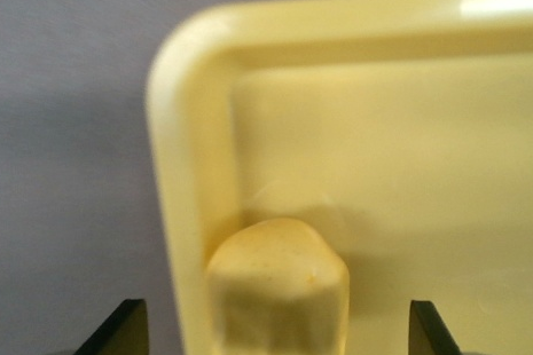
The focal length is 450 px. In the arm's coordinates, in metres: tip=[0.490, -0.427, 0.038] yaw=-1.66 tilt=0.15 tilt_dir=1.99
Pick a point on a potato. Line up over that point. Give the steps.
Potato: at (277, 322)
Where the gripper would land: (286, 310)
Gap right in the picture ≈ -0.004 m
Gap up in the picture ≈ -0.005 m
Picture right, in the arm's axes = (cos(yaw), sin(yaw)) = (cos(-1.66), sin(-1.66)) = (-0.089, -0.996)
Picture up, in the arm's axes = (-sin(yaw), cos(yaw)) = (0.996, -0.089)
Move = gap right · picture right + gap up · picture up = -0.004 · (-0.089, -0.996) + (-0.005) · (0.996, -0.089) = (-0.005, 0.004) m
Target = tip + move = (0.490, -0.427) + (-0.005, 0.004) = (0.485, -0.423) m
Distance to move = √((-0.005)² + 0.004²) = 0.006 m
Lined up before moving (within 0.02 m)? 0.006 < 0.02, so yes
